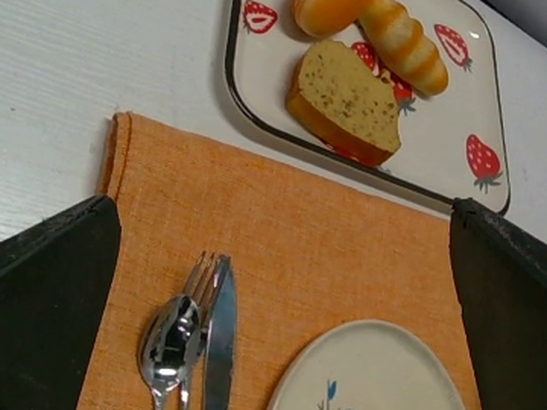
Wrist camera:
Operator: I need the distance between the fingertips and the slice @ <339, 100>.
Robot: 339 millimeters.
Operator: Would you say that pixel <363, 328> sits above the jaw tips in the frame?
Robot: No.
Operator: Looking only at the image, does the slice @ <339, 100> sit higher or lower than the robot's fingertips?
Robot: Higher.
